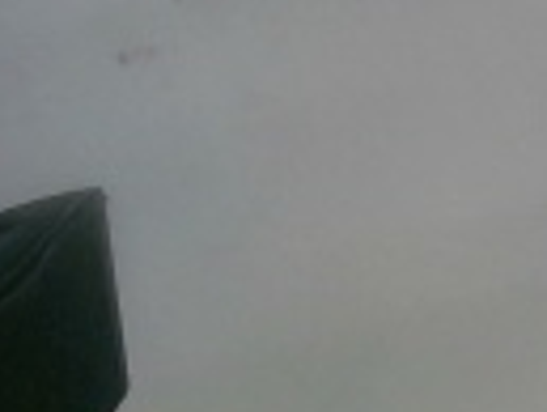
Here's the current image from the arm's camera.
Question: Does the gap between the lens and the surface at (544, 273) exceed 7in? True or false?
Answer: True

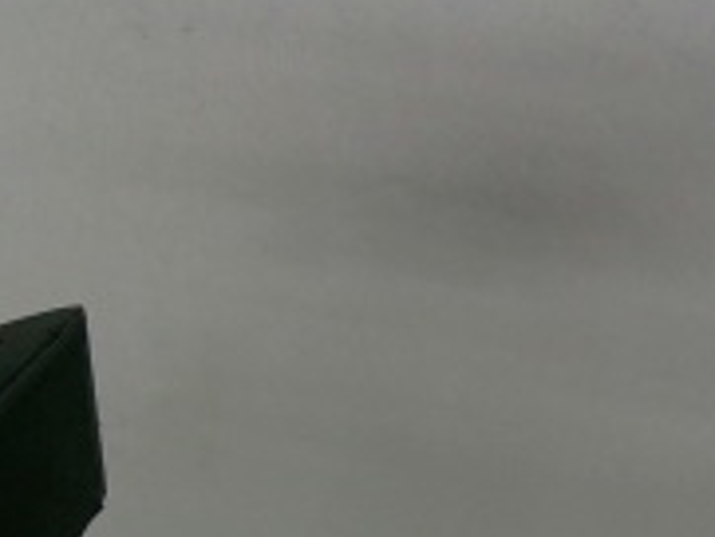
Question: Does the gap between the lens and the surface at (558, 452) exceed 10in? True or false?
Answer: False

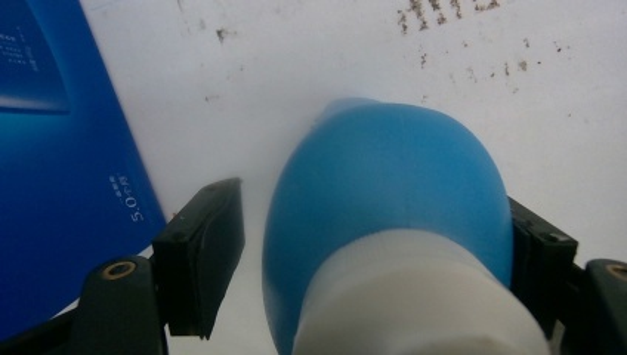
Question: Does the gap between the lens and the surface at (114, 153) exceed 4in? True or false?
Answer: True

